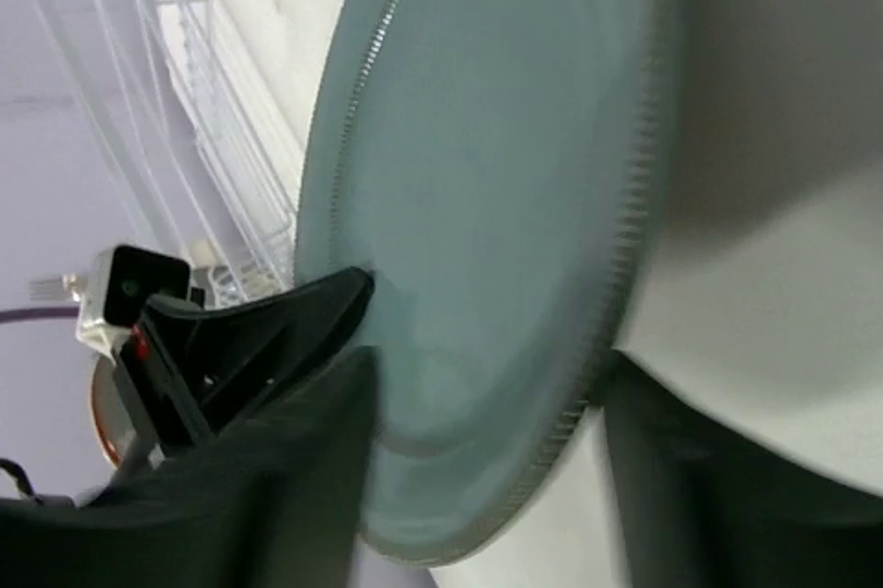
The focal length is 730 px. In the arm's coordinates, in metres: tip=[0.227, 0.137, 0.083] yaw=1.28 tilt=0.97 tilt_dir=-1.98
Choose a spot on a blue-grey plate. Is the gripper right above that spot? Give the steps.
Blue-grey plate: pixel (493, 136)
Spot straight below the gripper: (758, 214)
Offset right in the picture ~ -0.064 m
Offset up in the picture ~ 0.003 m
Picture right, in the arm's axes = (cos(yaw), sin(yaw)) = (cos(1.28), sin(1.28)) = (0.287, 0.958)
Picture up, in the arm's axes = (-sin(yaw), cos(yaw)) = (-0.958, 0.287)
Move = offset right * picture right + offset up * picture up = -0.064 * (0.287, 0.958) + 0.003 * (-0.958, 0.287) = (-0.021, -0.060) m
Goal = tip + move = (0.227, 0.137) + (-0.021, -0.060) = (0.206, 0.077) m
Length of the move = sqrt((-0.021)**2 + (-0.060)**2) = 0.064 m
Lined up (within 0.02 m)? 0.064 >= 0.02, so no
